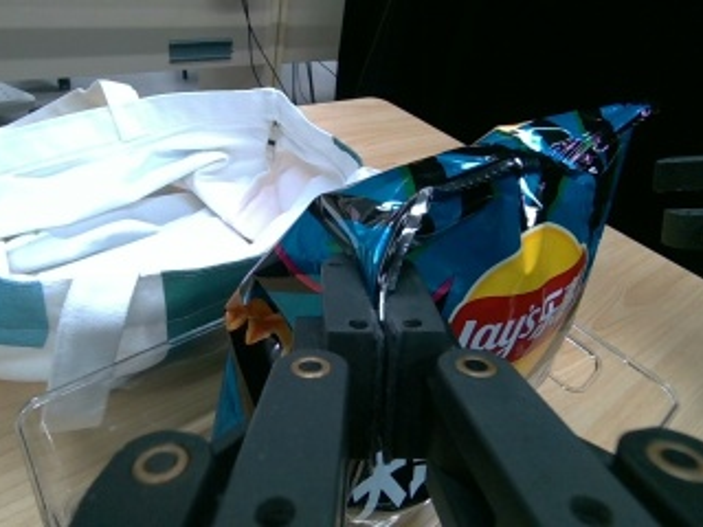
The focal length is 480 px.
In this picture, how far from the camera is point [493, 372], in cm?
roughly 7.2 cm

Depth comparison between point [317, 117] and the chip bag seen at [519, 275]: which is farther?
point [317, 117]

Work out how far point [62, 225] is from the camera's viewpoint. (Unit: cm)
roughly 33.2 cm

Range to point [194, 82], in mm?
roughly 2081 mm

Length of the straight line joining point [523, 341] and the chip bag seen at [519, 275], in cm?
roughly 3.0 cm

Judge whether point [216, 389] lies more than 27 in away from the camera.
no

